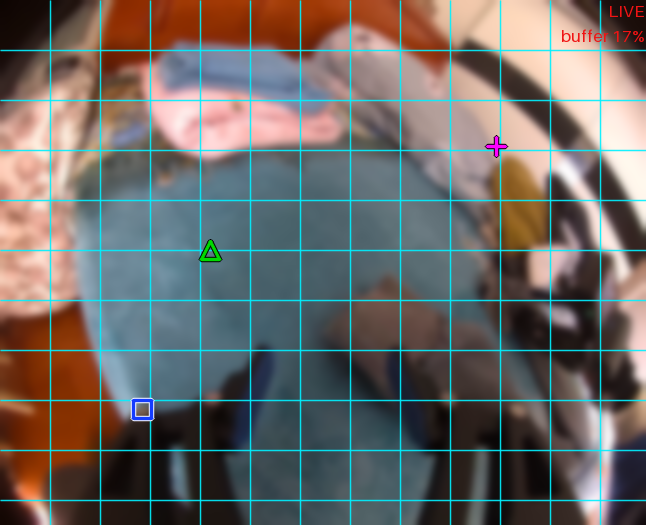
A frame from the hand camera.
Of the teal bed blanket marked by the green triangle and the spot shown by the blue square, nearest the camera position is the spot shown by the blue square.
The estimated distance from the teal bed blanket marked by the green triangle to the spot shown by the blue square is 132 millimetres.
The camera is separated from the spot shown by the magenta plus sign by 1237 millimetres.
